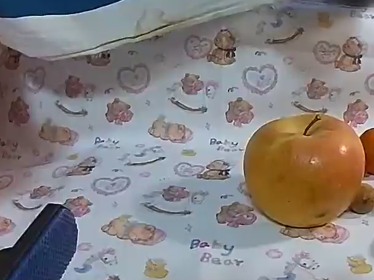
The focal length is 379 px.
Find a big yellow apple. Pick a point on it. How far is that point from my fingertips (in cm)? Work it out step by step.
Where the fingertips would meet: pixel (232, 195), depth ≈ 13.1 cm
Big yellow apple: pixel (303, 170), depth ≈ 24.1 cm
Ahead = object depth − fingertip depth = 24.1 − 13.1 = 11.0 cm
Right of the fingertips ≈ 4.6 cm
Down from the fingertips ≈ 1.3 cm
Total distance = √(ahead² + right² + down²) = √(11.0² + 4.6² + 1.3²) = 12.0 cm
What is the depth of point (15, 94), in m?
0.400
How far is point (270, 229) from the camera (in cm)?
26.2
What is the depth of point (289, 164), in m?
0.243
